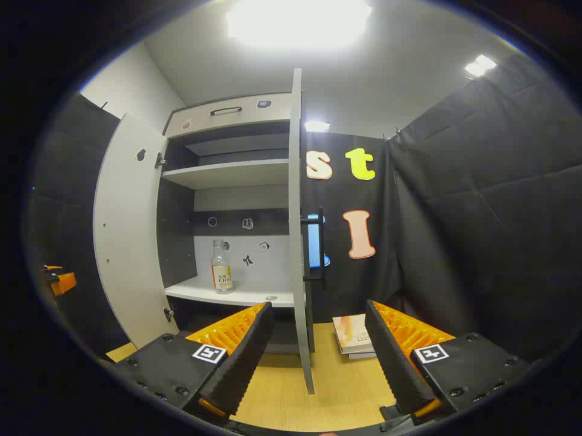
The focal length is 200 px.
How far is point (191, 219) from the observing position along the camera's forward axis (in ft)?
2.531

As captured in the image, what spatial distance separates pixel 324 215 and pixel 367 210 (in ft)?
0.902

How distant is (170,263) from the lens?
61.2cm

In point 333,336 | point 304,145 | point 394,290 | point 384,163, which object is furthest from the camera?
point 384,163

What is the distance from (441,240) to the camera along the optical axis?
704 mm

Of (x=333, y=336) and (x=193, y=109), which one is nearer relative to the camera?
(x=193, y=109)

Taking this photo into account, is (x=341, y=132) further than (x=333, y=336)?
Yes

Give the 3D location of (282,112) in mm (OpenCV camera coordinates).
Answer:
(-40, -377, 526)

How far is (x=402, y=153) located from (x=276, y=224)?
37.17 inches

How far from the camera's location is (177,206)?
0.670 meters

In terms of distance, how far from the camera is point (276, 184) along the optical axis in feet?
2.607

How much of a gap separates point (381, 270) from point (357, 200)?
19.42 inches

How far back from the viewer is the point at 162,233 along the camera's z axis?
1.895 feet

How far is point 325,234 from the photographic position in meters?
0.992

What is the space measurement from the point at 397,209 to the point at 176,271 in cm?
122.7

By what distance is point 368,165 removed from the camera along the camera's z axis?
1.148 metres

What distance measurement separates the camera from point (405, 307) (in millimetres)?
868

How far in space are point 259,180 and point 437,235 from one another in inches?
33.94

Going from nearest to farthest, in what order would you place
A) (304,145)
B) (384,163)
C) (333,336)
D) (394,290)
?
(304,145) < (333,336) < (394,290) < (384,163)

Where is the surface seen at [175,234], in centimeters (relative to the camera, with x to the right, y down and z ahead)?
(-45.8, 6.9, 65.5)

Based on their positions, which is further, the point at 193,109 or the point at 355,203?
the point at 355,203

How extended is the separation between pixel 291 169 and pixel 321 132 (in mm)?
1109

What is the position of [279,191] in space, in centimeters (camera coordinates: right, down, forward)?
(-5.1, -12.7, 79.3)
